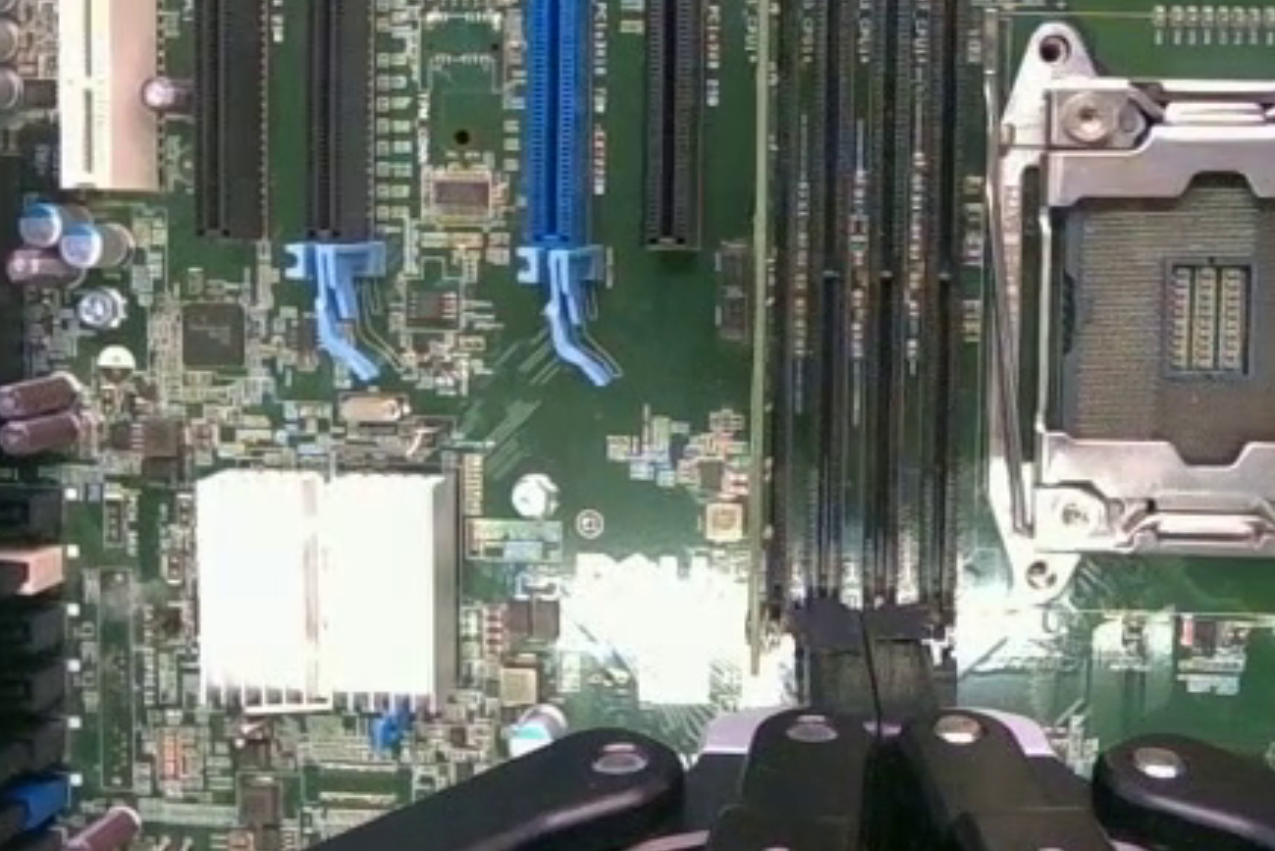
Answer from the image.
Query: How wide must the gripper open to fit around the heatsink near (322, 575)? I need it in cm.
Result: 4.5cm.
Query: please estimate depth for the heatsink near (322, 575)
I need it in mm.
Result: 205mm.
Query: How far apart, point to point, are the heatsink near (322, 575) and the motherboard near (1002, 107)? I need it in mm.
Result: 147mm.
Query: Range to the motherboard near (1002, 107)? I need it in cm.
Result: 20.6cm.
